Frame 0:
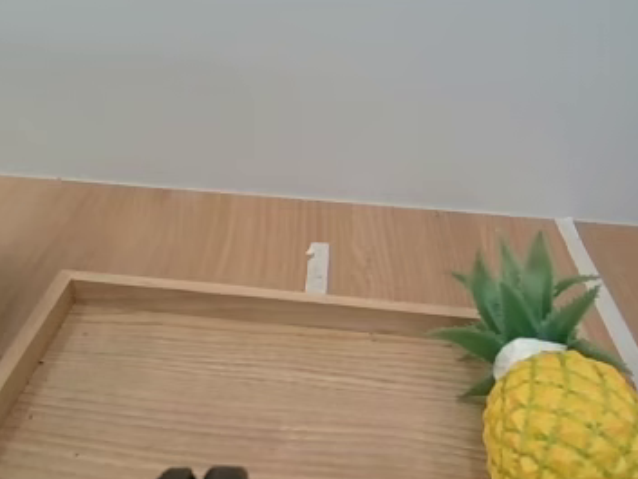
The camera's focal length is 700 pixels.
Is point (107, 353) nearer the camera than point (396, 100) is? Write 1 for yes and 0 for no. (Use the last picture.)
1
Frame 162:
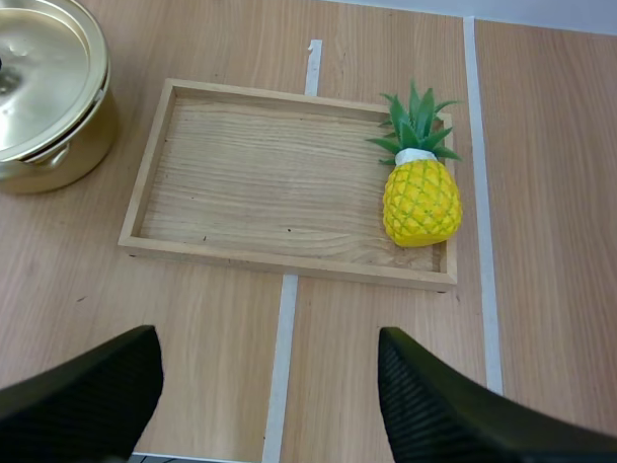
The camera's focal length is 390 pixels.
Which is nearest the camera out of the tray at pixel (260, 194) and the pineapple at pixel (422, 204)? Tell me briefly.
Closer: the pineapple
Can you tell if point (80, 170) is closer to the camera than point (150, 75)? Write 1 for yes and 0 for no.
1
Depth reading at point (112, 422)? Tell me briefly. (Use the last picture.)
Its depth is about 9.0 cm.
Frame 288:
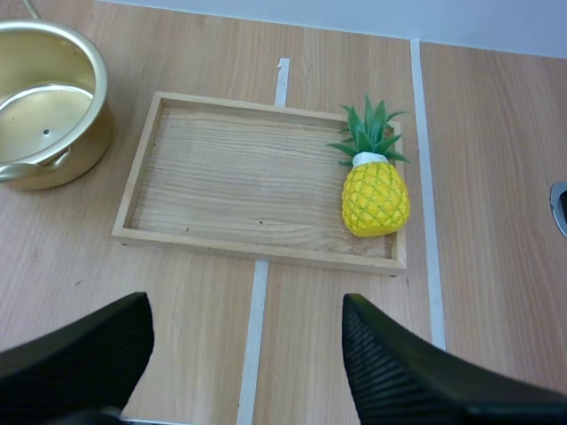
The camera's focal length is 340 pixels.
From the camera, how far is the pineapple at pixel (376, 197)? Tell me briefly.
It's about 28.1 cm away.
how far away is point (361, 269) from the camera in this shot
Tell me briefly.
Point (361, 269) sits about 31.7 cm away.
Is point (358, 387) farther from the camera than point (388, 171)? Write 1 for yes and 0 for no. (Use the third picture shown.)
0
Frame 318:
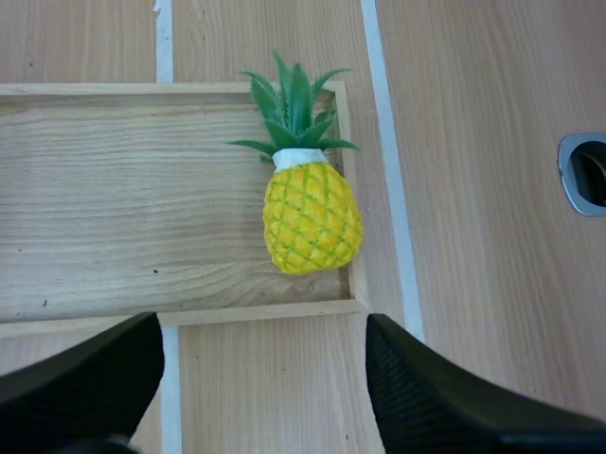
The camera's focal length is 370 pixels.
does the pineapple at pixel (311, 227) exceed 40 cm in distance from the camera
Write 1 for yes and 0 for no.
0
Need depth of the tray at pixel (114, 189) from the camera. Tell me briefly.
I'd say 24.4 cm.
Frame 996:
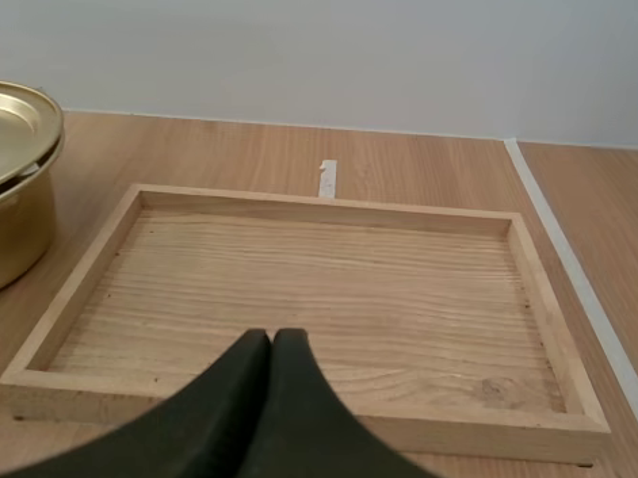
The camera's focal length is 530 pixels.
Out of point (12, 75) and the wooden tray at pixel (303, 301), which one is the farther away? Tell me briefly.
point (12, 75)
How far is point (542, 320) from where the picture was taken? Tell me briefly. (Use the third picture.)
Close to 32.1 cm.
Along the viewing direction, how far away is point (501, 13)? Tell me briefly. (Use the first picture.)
It's roughly 42.4 cm from the lens.
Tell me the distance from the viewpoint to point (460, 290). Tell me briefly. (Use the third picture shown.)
It's roughly 32.5 cm from the lens.
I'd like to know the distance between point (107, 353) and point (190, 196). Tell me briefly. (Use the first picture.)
They're about 18.2 cm apart.
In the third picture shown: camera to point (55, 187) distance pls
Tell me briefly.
The camera is 32.8 cm from point (55, 187).
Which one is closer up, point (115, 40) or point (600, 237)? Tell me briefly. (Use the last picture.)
It's point (600, 237).
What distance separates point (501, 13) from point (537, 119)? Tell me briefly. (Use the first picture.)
That's roughly 7.1 cm.
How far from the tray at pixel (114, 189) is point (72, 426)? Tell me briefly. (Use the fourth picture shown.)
Close to 20.0 cm.
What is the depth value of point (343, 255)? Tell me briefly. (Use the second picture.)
About 31.9 cm from the camera.
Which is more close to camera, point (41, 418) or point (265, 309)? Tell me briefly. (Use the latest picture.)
Point (41, 418) is closer.
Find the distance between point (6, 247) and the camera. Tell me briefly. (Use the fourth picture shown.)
Roughly 23.1 cm from the viewpoint.
